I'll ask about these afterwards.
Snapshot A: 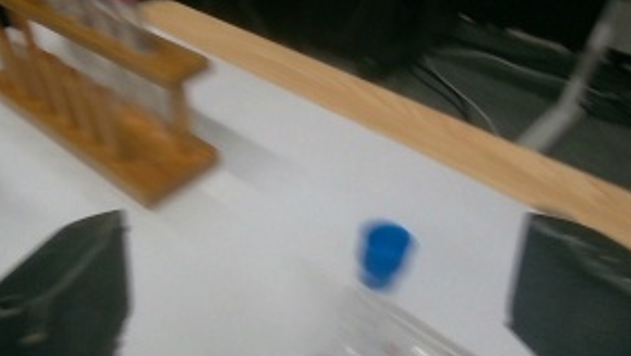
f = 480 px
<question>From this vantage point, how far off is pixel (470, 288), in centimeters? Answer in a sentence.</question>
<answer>Pixel (470, 288) sits about 28.7 cm away.</answer>
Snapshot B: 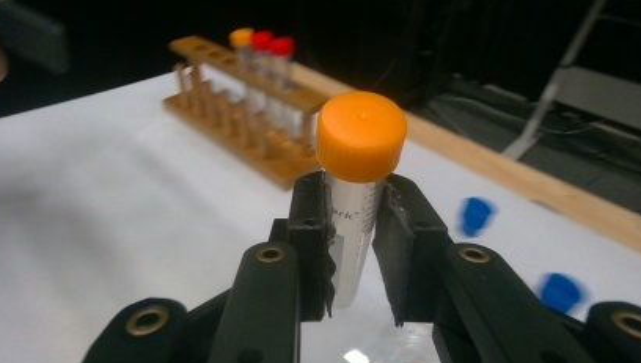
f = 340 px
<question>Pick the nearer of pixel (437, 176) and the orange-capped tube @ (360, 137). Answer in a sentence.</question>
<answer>Pretty sure it's the orange-capped tube @ (360, 137).</answer>
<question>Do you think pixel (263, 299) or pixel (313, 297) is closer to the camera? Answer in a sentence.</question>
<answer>Pixel (263, 299) is nearer the lens.</answer>
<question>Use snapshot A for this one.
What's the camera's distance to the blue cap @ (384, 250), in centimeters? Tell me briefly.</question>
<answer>Depth: 15.0 cm.</answer>
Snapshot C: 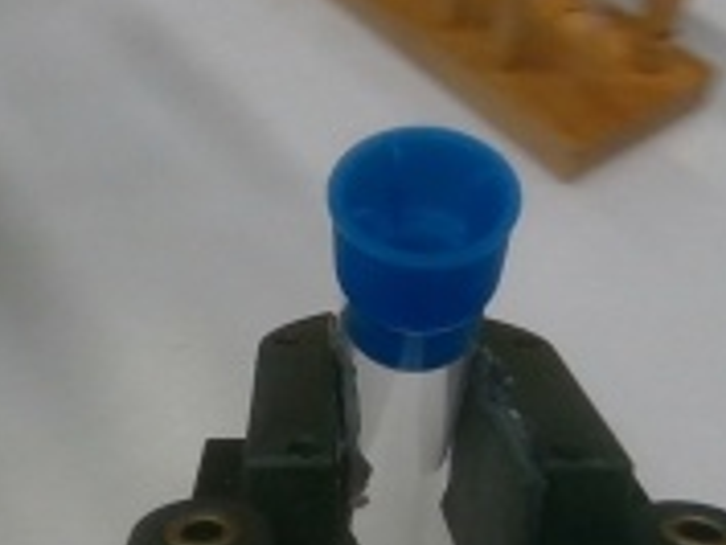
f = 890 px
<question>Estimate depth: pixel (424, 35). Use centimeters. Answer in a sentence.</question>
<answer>The depth is 32.0 cm.</answer>
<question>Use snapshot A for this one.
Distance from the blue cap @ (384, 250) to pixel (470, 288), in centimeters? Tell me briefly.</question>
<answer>About 16.0 cm.</answer>
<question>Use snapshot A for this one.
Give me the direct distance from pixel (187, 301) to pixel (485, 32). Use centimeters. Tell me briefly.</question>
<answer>Straight line: 206.7 cm.</answer>
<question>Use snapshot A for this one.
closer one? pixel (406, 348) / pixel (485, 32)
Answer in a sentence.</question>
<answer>I'd say pixel (406, 348).</answer>
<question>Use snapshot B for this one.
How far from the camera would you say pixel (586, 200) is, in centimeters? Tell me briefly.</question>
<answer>Looks like 40.3 cm.</answer>
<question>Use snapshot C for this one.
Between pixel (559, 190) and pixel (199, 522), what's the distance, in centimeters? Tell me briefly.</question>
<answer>Approximately 23.8 cm.</answer>
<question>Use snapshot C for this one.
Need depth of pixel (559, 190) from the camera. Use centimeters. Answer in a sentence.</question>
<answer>I'd say 29.2 cm.</answer>
